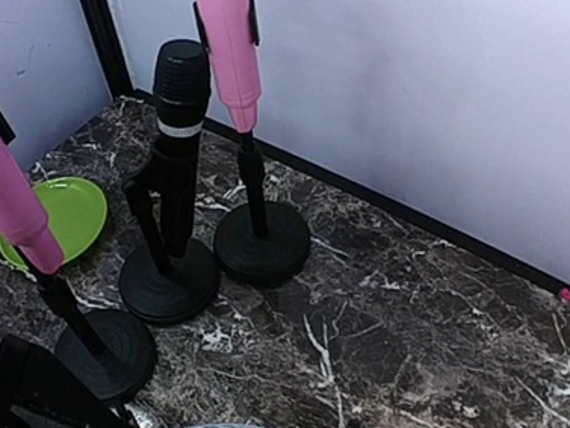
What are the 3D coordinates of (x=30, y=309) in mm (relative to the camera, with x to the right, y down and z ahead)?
(-288, 112, 537)

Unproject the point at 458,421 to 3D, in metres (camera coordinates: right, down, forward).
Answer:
(0.166, 0.192, 0.444)

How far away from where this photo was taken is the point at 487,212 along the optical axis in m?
0.556

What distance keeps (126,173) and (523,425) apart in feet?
1.854

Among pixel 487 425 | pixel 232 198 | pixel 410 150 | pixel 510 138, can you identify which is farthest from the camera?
pixel 232 198

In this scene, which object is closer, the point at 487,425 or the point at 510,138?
the point at 487,425

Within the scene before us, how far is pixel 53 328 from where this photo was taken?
51.9cm

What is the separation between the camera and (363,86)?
1.779ft

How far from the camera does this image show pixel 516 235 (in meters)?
0.551

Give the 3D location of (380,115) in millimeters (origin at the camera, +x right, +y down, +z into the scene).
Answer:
(106, -106, 557)

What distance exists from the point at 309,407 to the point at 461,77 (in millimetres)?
338

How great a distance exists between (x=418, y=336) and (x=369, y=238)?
132 mm

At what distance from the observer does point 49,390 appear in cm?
16.1

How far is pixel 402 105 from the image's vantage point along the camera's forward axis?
528 mm

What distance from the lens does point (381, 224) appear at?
0.596m

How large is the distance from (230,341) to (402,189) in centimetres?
27.2

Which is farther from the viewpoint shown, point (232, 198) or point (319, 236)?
point (232, 198)

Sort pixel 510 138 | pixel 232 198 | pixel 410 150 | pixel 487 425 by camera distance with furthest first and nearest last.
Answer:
1. pixel 232 198
2. pixel 410 150
3. pixel 510 138
4. pixel 487 425

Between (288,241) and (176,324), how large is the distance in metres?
0.150

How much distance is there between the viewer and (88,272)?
56.7cm

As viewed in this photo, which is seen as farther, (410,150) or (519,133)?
(410,150)

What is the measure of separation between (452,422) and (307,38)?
41.7cm

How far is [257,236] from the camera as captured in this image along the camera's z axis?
0.570 m
